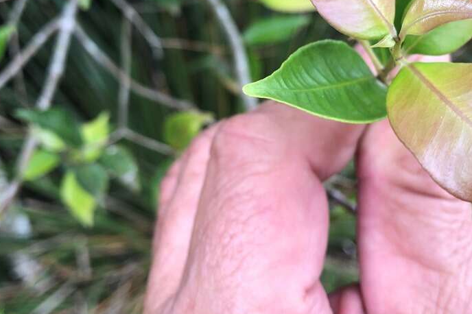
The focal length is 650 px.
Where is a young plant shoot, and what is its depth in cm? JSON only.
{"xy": [420, 94], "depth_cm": 12.8}
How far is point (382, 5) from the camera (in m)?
0.131
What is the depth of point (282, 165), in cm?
18.9
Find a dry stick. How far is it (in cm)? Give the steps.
Location: (125, 76)
Opposite edges: (75, 33), (193, 108)
Size in pixels = √((193 - 75)² + (108 - 33)²) = 140 px
True size ≈ 7.1 cm
Depth = focal length × true size / size in pixels = 650 × 7.1 / 140 = 33.0 cm
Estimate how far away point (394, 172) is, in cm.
18.4
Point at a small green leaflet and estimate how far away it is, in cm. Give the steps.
Location: (325, 83)
Opposite edges: (246, 85), (384, 93)
Size in pixels = √((384 - 246)² + (93 - 85)²) = 138 px
True size ≈ 2.9 cm
Depth = focal length × true size / size in pixels = 650 × 2.9 / 138 = 13.7 cm
